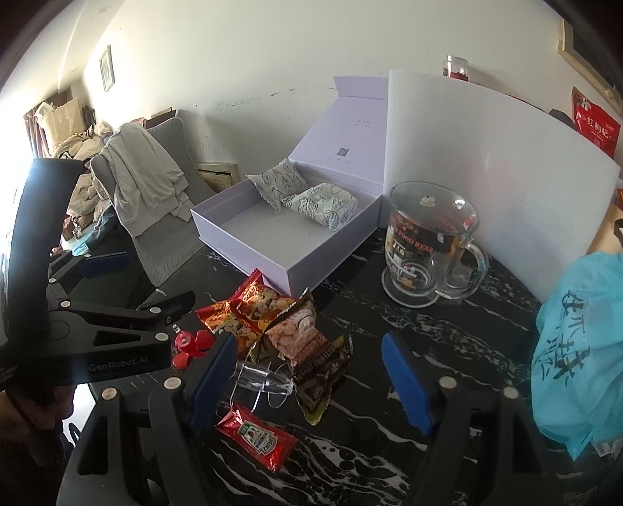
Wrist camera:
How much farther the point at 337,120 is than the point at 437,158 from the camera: 158mm.
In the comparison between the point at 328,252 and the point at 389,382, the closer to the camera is the point at 389,382.
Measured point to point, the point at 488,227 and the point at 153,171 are 1005mm apart.
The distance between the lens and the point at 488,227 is 288mm.
